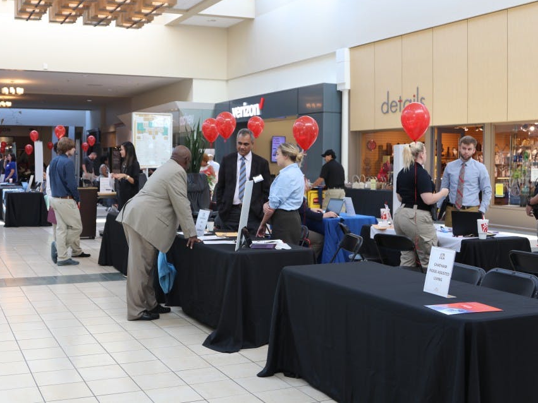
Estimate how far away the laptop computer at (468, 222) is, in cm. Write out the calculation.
Endpoints: (451, 217), (482, 217)
True size ≈ 27.5 cm
Apparent size = 482 - 451 = 31 px
Focal length ≈ 650 px
Distance = focal length * true size / apparent size = 650 * 27.5 / 31 = 576.6 cm
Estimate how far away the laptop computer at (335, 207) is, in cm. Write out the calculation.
Endpoints: (326, 208), (345, 208)
True size ≈ 22.9 cm
Apparent size = 345 - 326 = 19 px
Distance = focal length * true size / apparent size = 650 * 22.9 / 19 = 783.4 cm
